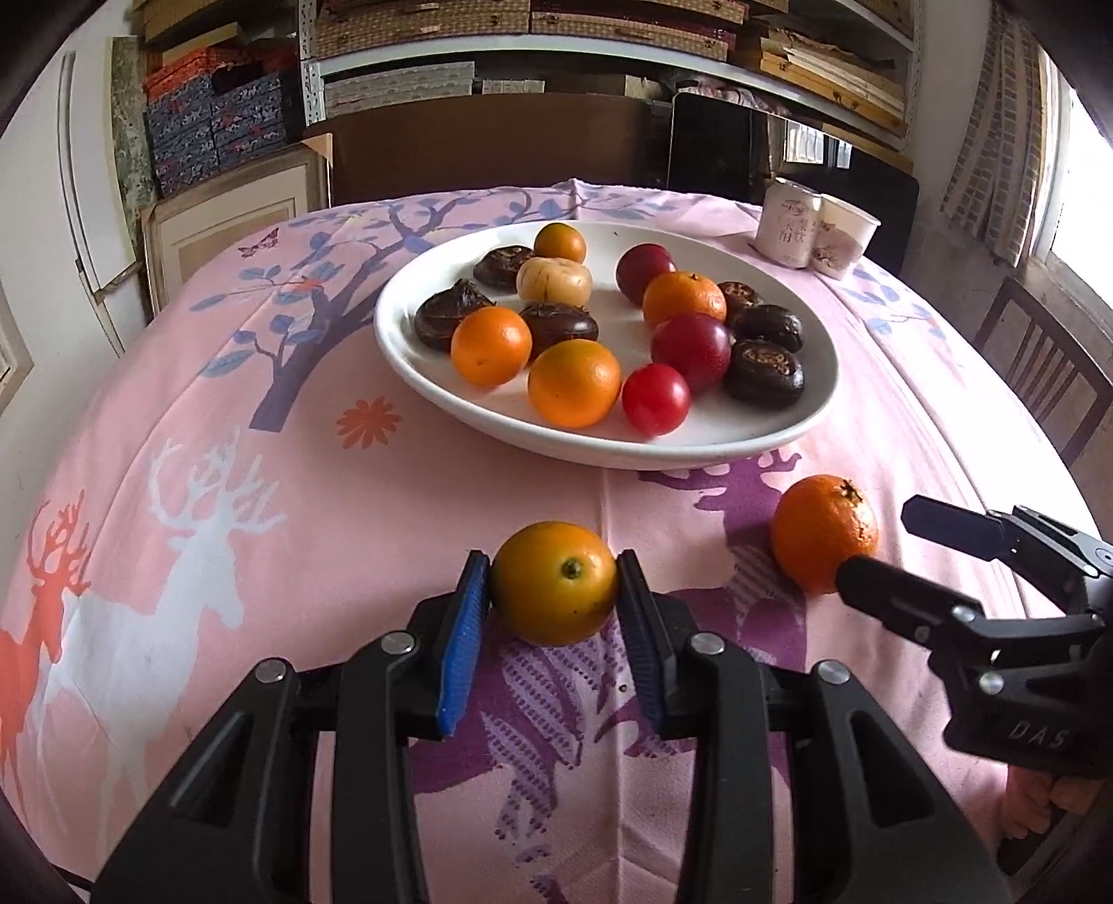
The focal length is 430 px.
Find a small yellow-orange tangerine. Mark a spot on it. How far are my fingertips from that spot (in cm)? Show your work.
Where the fingertips would meet: at (549, 570), depth ≈ 13.1 cm
Small yellow-orange tangerine: at (554, 583), depth ≈ 10.3 cm
Forward = object depth - fingertip depth = 10.3 - 13.1 = -2.8 cm
Right of the fingertips ≈ 0.1 cm
Down from the fingertips ≈ -0.4 cm
Straight-line distance = sqrt(forward^2 + right^2 + down^2) = sqrt((-2.8)^2 + 0.1^2 + (-0.4)^2) = 2.8 cm
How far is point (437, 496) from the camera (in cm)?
16.4
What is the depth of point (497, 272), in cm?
25.4
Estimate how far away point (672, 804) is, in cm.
9.2
